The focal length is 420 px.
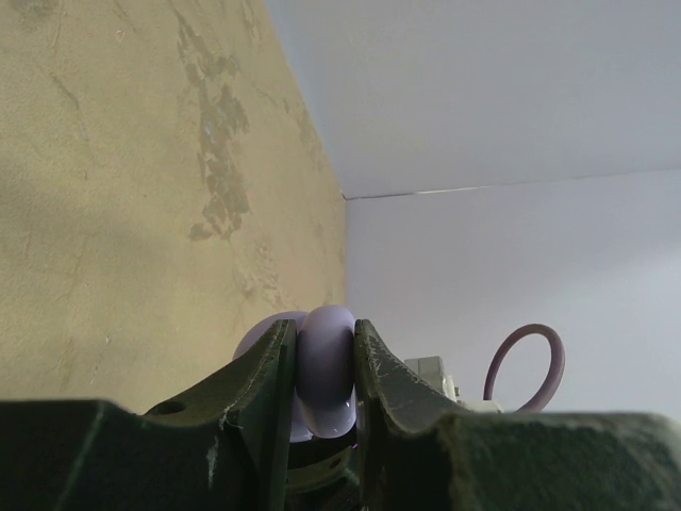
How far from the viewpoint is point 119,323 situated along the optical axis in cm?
22.7

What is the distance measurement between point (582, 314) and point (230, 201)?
2.389 feet

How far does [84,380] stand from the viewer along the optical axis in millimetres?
201

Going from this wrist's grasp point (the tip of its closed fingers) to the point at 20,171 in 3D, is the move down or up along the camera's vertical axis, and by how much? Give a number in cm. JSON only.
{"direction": "up", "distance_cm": 6.2}

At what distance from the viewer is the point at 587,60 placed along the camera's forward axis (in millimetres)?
612

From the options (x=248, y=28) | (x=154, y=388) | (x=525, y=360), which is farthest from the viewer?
(x=525, y=360)

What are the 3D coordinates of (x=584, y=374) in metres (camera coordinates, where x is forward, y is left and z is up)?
(0.762, -0.444, -0.214)

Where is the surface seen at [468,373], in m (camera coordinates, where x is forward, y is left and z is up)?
(0.800, -0.238, -0.221)

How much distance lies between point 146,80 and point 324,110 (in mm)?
474

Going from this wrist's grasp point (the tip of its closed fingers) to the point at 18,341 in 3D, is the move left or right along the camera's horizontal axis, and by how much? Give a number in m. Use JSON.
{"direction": "left", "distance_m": 0.127}

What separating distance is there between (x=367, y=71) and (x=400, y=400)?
0.637 metres

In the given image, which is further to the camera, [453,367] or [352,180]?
[352,180]

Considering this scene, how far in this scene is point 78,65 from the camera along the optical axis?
8.23 inches

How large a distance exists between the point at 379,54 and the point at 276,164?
0.816ft

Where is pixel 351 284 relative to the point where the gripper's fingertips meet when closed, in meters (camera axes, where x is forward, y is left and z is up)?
(0.762, -0.021, -0.031)

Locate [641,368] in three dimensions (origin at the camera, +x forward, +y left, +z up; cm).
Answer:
(75.0, -54.1, -20.1)

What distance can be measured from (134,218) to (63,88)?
7.5 centimetres

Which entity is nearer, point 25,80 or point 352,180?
point 25,80

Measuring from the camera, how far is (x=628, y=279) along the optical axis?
2.656 ft

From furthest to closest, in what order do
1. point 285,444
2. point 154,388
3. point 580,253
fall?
point 580,253, point 154,388, point 285,444

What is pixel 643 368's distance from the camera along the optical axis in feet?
2.458

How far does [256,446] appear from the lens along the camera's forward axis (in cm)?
7.7

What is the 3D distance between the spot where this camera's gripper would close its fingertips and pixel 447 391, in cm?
9.6

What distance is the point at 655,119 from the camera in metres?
0.737

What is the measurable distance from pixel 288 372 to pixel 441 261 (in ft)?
2.648

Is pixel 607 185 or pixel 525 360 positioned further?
pixel 607 185

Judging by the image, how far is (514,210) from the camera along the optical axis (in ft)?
2.976
